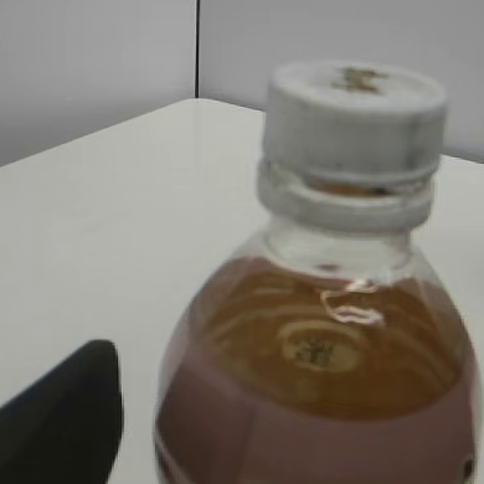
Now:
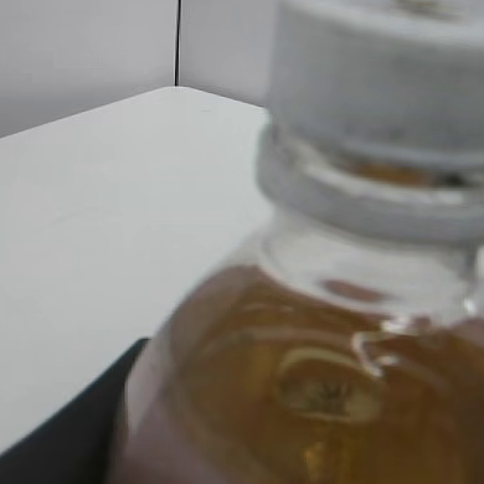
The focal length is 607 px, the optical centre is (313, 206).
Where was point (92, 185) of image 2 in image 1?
[122, 193]
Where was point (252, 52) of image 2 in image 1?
[266, 64]
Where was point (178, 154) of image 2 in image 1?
[199, 162]
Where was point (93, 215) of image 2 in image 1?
[124, 220]
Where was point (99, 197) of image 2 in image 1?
[129, 204]
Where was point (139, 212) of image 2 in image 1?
[165, 217]
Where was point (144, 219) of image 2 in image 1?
[169, 222]
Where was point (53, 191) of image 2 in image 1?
[87, 200]
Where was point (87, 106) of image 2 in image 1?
[114, 120]
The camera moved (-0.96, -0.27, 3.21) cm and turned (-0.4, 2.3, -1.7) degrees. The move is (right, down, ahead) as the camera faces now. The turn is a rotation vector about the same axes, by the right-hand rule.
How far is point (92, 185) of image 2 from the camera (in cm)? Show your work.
In image 1: (122, 193)
Lens distortion: small
Corrected for the turn = (122, 193) rotated by (0.4, -2.3, 1.7) degrees = (95, 182)
Shift in x = 95 - 92 = 3 px, too small to triangulate
Estimated depth ≈ 42.0 cm
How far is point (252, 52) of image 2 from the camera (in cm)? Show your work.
In image 1: (266, 64)
Lens distortion: small
Corrected for the turn = (266, 64) rotated by (0.4, -2.3, 1.7) degrees = (246, 57)
Shift in x = 246 - 252 = -6 px, too small to triangulate
Estimated depth ≈ 63.9 cm
